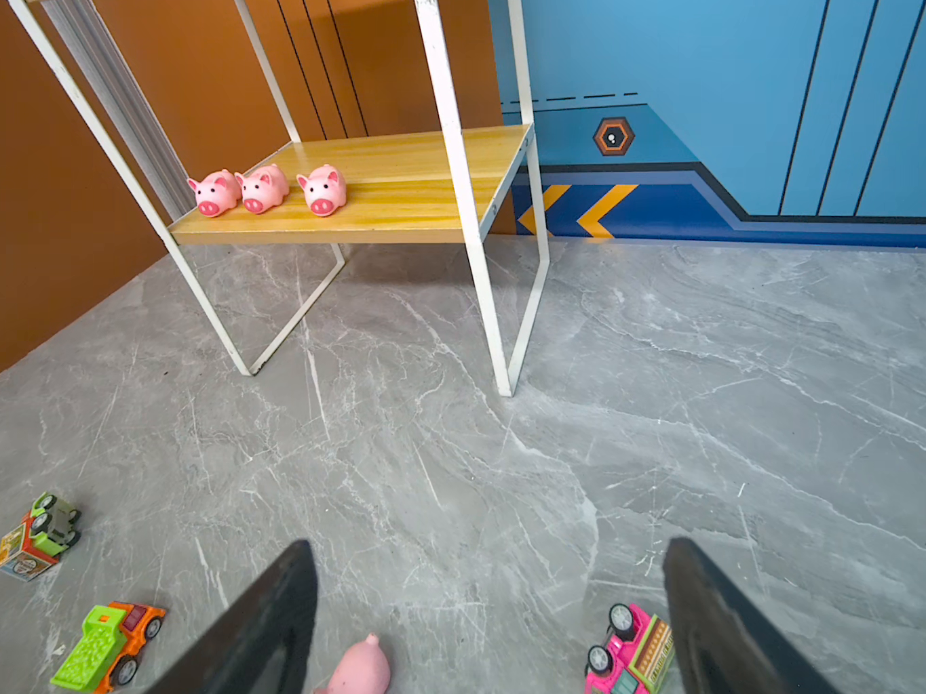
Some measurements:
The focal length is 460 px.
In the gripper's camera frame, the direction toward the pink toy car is down.
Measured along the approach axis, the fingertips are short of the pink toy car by 69 millimeters.
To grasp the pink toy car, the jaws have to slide right.
